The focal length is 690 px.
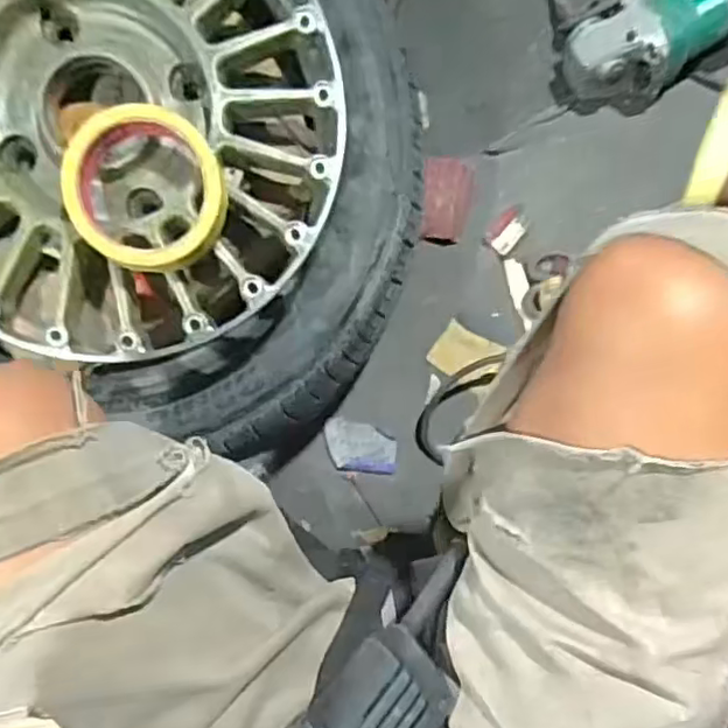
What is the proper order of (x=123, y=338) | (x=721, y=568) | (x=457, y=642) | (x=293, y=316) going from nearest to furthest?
(x=721, y=568)
(x=457, y=642)
(x=123, y=338)
(x=293, y=316)

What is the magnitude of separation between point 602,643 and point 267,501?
20.2 cm

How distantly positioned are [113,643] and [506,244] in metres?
0.550

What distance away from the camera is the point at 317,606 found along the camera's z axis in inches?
15.80

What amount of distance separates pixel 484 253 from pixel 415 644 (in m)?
0.467

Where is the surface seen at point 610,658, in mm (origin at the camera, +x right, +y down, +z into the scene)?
(114, 136, 291)

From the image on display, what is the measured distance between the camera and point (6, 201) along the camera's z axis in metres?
0.481

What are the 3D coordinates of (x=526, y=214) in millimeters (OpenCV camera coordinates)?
(165, -139, 728)

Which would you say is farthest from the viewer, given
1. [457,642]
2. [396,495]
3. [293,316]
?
[396,495]

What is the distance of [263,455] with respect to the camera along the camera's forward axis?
686 mm

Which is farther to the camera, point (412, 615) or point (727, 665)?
point (412, 615)

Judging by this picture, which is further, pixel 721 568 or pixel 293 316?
pixel 293 316

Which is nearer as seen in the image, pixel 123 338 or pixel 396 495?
pixel 123 338

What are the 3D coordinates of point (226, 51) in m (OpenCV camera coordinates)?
(-0.083, -0.185, 0.495)

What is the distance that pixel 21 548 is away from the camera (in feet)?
0.942

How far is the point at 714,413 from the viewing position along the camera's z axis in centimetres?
28.8

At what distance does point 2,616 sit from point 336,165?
1.132 feet

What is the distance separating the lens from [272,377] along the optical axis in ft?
1.794

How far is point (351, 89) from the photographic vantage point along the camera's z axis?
0.583 meters

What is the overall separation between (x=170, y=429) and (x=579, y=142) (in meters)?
0.494

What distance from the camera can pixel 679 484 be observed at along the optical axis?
0.923 ft

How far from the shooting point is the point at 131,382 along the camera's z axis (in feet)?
1.852

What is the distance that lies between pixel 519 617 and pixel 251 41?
39.5 centimetres
